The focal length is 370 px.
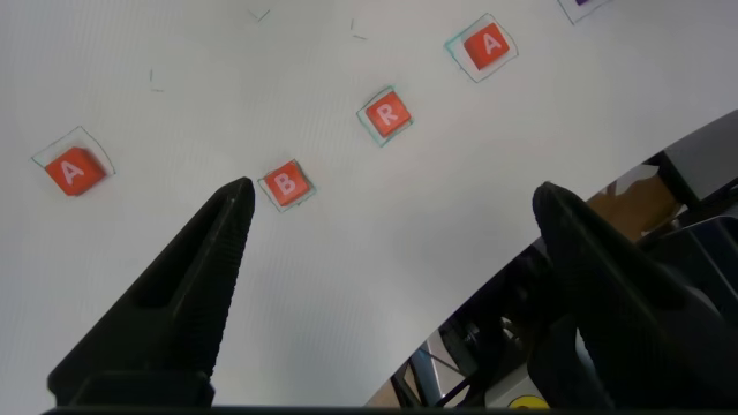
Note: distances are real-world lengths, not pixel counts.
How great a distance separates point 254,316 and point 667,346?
0.319 metres

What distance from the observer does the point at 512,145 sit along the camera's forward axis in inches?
14.21

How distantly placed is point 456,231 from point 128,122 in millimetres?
311

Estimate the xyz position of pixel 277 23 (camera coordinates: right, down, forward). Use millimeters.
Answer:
(-76, -164, 333)

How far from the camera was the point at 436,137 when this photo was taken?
0.352 m

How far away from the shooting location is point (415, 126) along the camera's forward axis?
350mm

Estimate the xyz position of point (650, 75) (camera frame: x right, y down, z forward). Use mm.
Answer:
(294, -133, 376)

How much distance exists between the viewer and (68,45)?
31.5 centimetres

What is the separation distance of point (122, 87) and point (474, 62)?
318 mm

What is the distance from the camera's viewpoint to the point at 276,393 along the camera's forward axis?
342 millimetres

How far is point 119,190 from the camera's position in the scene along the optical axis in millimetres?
323

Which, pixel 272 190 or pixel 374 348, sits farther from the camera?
pixel 374 348

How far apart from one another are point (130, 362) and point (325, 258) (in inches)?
10.97

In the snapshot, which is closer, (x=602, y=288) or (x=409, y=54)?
(x=602, y=288)

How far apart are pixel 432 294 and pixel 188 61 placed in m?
0.307

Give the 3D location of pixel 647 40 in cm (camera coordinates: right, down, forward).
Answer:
(29.0, -16.8, 37.4)

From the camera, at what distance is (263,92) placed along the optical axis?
33.4 centimetres

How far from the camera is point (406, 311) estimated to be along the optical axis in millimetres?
354

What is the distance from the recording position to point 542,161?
1.198 feet

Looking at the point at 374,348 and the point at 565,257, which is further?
the point at 374,348

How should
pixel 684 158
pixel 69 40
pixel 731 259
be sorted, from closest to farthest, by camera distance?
pixel 69 40 < pixel 731 259 < pixel 684 158

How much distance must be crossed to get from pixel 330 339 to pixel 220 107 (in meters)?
0.233

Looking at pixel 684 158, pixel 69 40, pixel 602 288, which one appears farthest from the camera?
pixel 684 158
